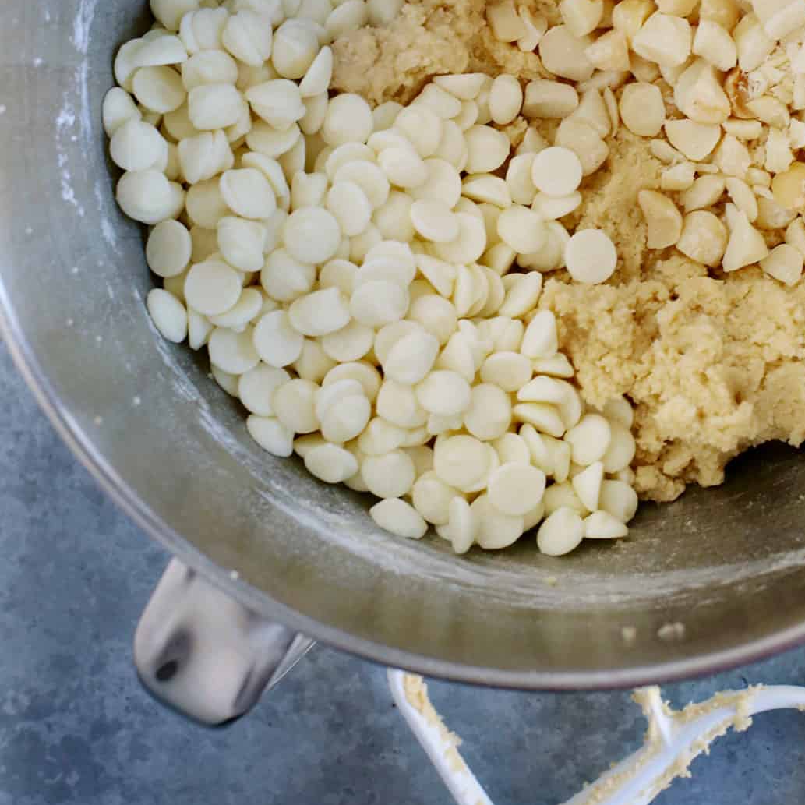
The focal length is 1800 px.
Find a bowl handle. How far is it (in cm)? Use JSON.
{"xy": [208, 650], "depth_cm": 38.1}
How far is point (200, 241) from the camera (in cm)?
42.7
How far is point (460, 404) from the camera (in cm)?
42.0
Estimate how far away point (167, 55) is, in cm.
42.0
